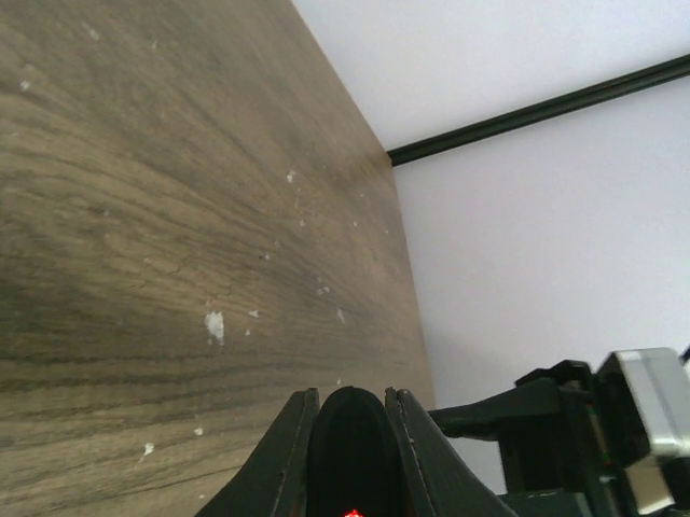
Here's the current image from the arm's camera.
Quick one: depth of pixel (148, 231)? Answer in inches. Approximately 8.4 in.
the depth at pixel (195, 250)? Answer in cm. About 24.6 cm.
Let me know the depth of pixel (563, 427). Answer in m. Close to 0.216 m.
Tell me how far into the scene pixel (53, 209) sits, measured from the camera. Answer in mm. It's 169 mm away.
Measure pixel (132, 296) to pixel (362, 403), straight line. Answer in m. Straight line: 0.154 m.
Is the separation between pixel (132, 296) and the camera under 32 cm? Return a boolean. true
